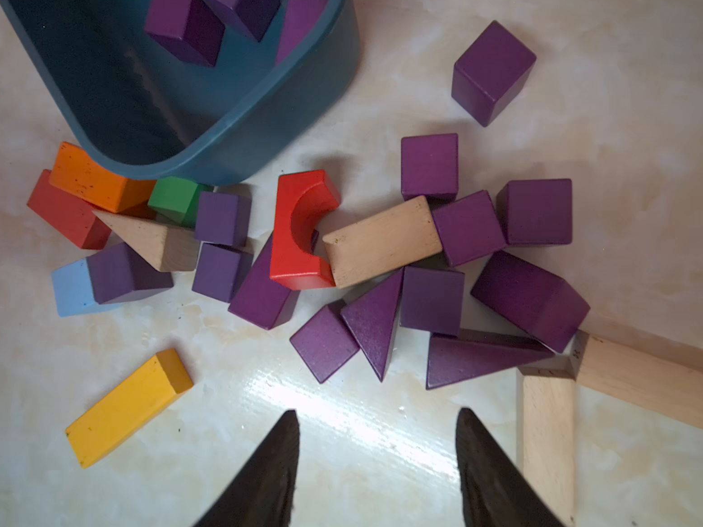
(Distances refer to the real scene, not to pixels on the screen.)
Checking: how far is point column 372, row 94 from point column 568, row 60?
Answer:
Roughly 11.5 centimeters.
What is the distance between the camera and point column 33, row 379?
Answer:
Roughly 25.4 centimeters.
Is it point column 262, row 113 or point column 372, row 94 that's closer to the camera?
Answer:
Point column 262, row 113.
Please tell me the depth of point column 414, row 134 as seen from the camera.
Answer:
Roughly 18.5 centimeters.
Compute the depth of point column 481, row 335 in camera coordinates.
Answer:
Roughly 16.1 centimeters.
What's the z-distance of point column 568, row 60 from the camera?
Answer:
Roughly 16.3 centimeters.
Along the viewing direction, how far away is point column 610, row 69?
Answer:
Roughly 15.8 centimeters.
